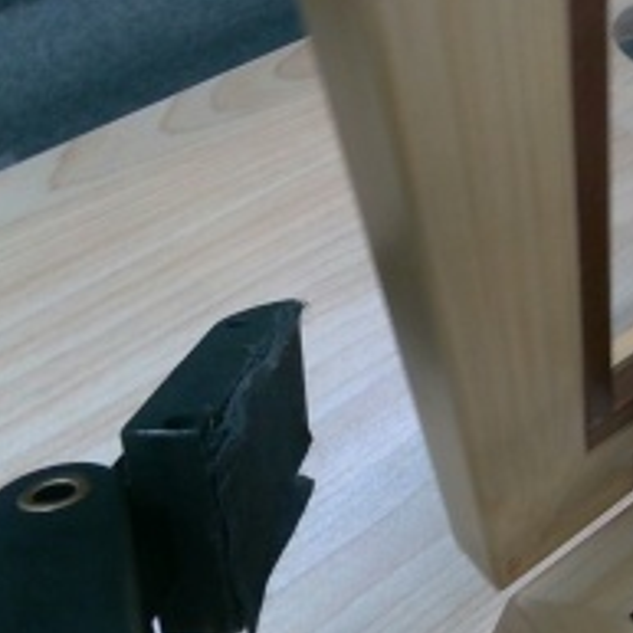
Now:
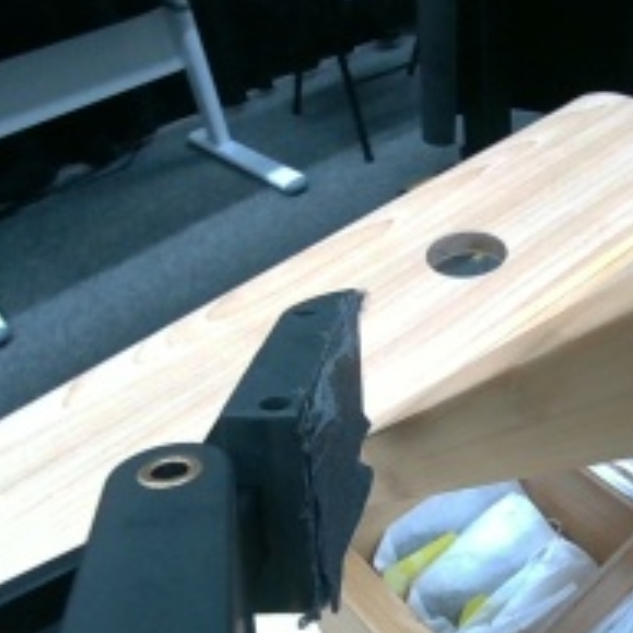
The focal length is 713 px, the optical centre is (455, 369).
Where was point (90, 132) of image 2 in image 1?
out of view
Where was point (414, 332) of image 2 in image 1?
hidden
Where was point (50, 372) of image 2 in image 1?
[32, 96]
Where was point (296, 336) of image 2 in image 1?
on the gripper
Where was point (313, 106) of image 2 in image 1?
out of view
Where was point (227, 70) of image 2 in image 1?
out of view
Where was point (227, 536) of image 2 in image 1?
on the gripper
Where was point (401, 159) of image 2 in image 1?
out of view
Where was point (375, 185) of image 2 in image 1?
out of view
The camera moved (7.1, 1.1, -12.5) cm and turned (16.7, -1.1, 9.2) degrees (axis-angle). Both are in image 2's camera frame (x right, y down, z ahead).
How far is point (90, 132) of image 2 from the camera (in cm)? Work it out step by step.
In image 1: out of view, so can't triangulate
Depth by eye ≈ 199.8 cm
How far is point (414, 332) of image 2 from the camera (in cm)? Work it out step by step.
In image 1: hidden, so can't triangulate
Depth by eye ≈ 39.0 cm
